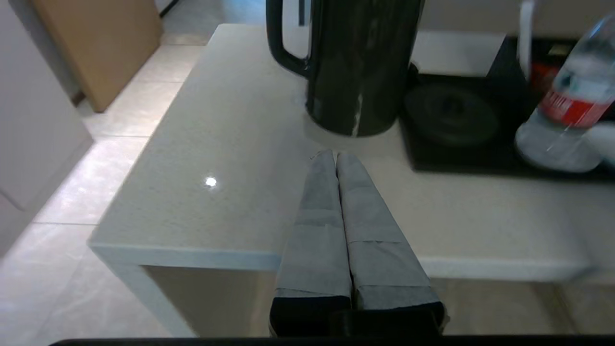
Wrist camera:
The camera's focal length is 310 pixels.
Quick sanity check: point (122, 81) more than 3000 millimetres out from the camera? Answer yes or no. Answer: no
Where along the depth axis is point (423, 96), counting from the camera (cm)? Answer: Around 47.9 centimetres.
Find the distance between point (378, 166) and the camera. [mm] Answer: Close to 409 millimetres.
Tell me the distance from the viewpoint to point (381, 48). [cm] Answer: The camera is 35.9 centimetres from point (381, 48).
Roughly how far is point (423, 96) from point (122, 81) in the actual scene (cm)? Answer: About 189.4 centimetres.
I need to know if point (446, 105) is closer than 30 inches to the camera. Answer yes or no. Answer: yes
